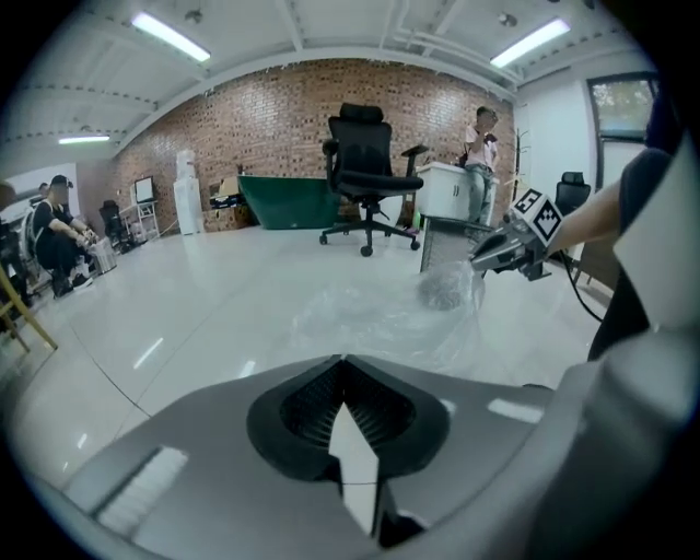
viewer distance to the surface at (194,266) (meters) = 0.806
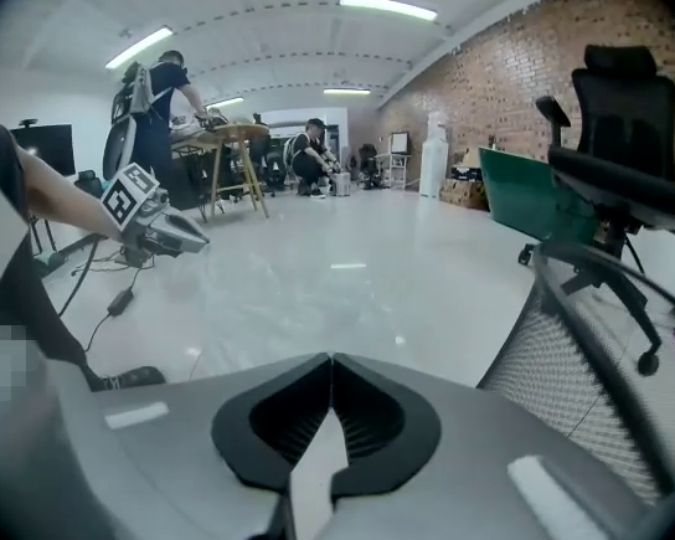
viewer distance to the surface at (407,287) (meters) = 0.532
